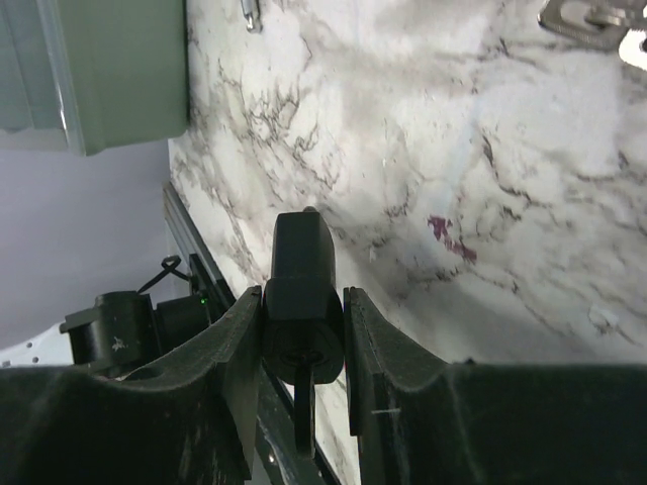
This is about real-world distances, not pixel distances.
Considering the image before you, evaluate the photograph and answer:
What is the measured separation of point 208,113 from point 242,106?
0.317 ft

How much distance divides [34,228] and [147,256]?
17.9cm

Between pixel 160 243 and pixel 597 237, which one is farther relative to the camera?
pixel 160 243

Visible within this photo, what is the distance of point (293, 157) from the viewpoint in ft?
0.799

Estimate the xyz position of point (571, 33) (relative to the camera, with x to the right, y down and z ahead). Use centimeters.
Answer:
(6.2, -5.4, 9.9)

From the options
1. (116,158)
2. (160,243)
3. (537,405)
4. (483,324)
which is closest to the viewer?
(537,405)

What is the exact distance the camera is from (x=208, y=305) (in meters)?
0.468

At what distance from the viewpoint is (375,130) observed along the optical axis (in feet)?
0.566

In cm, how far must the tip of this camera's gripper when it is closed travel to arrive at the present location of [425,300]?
4.9

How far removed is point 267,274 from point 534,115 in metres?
0.243

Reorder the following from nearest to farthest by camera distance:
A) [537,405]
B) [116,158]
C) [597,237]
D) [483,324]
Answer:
[537,405]
[597,237]
[483,324]
[116,158]

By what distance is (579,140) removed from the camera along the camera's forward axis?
0.102m

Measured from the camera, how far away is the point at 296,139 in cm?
23.7

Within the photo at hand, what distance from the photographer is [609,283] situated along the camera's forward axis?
102 millimetres

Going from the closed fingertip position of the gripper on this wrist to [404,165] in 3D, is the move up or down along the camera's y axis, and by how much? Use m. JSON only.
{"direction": "up", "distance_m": 0.052}

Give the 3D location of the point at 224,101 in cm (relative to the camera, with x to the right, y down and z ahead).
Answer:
(-8.7, -12.2, 33.6)

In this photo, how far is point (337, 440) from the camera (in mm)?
263

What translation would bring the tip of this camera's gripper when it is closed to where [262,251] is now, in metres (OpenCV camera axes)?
(-0.046, -0.015, 0.171)

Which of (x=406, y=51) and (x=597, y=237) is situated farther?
(x=406, y=51)

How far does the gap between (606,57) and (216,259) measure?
0.411m

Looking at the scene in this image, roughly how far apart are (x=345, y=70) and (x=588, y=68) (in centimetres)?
11.0

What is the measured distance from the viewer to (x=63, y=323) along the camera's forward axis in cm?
40.5

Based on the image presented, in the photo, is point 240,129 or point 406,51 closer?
point 406,51

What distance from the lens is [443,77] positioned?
136 mm

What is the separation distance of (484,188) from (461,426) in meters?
0.106

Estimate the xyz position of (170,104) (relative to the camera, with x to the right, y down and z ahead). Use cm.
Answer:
(-16.7, -15.0, 42.0)

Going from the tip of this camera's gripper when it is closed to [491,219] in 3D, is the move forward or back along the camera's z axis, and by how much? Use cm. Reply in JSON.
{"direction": "back", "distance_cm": 1.9}
